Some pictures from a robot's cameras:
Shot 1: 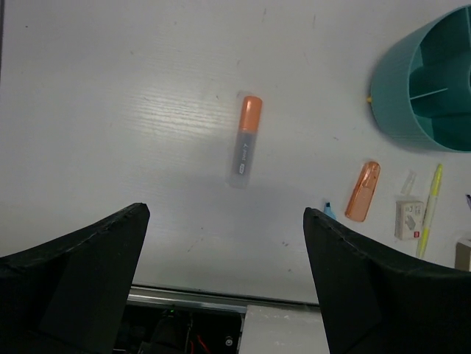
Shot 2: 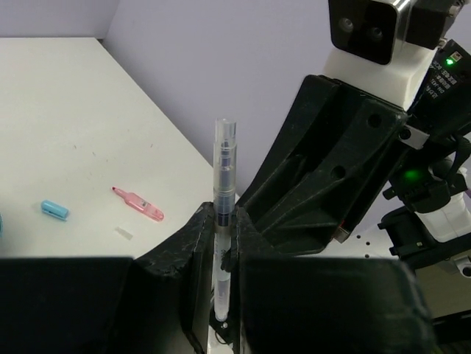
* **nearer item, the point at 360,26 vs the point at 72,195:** the point at 360,26
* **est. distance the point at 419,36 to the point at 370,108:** 0.04m
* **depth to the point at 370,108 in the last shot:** 0.16m
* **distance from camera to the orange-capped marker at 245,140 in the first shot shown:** 0.37m
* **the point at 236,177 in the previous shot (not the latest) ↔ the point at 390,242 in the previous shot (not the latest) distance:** 0.25m
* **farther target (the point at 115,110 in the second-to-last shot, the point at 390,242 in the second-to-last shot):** the point at 390,242 in the second-to-last shot
